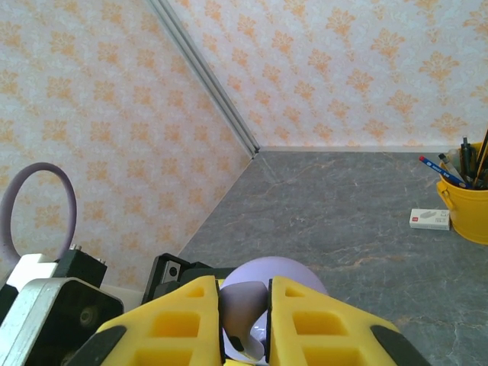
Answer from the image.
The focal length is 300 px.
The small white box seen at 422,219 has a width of 3 centimeters.
